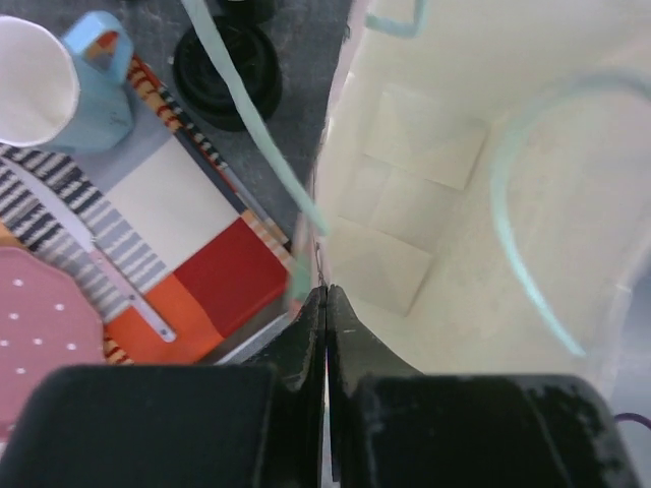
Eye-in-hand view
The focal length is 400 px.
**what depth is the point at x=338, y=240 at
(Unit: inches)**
15.7 inches

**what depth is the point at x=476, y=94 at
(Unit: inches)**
13.8 inches

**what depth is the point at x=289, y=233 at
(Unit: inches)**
15.6 inches

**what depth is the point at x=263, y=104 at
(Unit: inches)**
13.5 inches

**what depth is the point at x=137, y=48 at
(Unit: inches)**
14.6 inches

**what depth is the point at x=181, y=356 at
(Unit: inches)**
15.8 inches

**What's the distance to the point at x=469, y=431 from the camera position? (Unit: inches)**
1.2 inches

